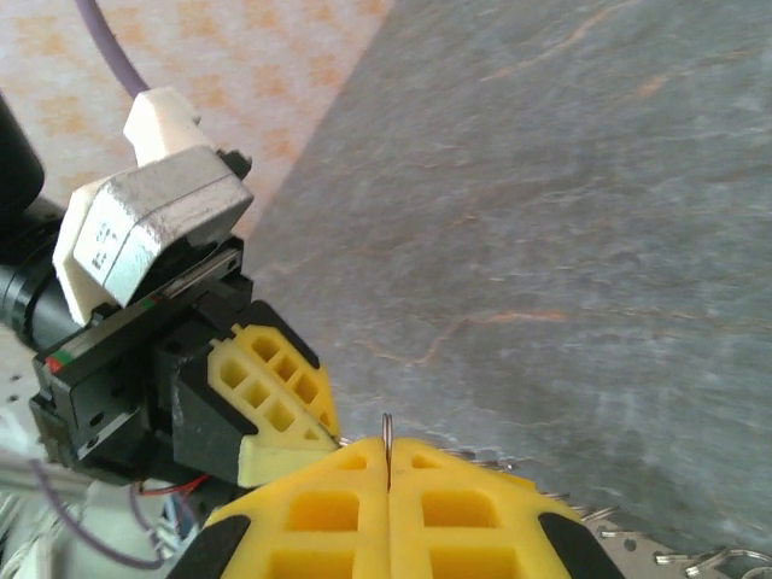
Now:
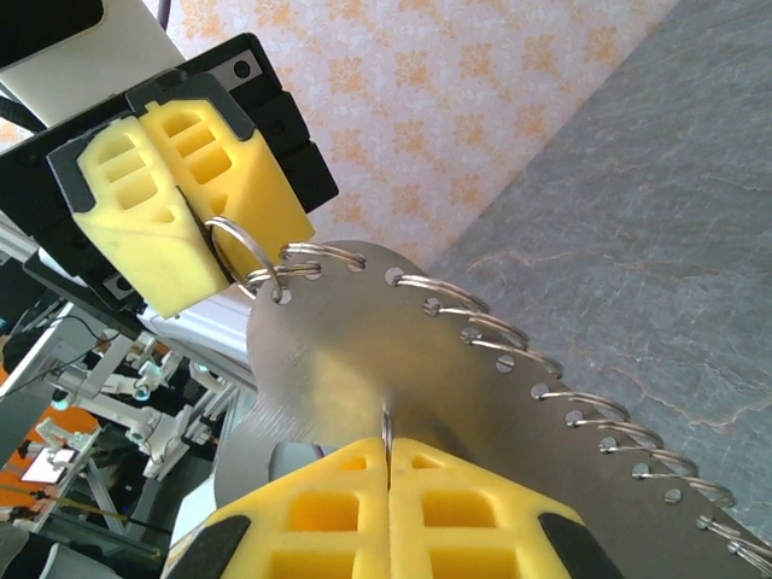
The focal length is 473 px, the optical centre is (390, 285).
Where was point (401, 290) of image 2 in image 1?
moved
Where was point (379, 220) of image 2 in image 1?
hidden
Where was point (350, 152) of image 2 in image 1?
hidden
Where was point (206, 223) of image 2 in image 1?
moved
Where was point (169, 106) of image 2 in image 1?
moved
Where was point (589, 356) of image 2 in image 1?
[335, 338]
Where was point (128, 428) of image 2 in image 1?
out of view
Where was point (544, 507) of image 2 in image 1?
on the gripper
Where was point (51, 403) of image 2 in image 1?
out of view
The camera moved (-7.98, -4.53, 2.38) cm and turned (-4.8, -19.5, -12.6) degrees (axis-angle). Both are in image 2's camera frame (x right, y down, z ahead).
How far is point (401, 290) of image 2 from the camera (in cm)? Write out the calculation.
Same point in image 1: it moved, so can't triangulate
Estimated depth ≈ 11.8 cm
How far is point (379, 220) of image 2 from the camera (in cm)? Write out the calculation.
Same point in image 1: hidden, so can't triangulate
Estimated depth ≈ 74.6 cm
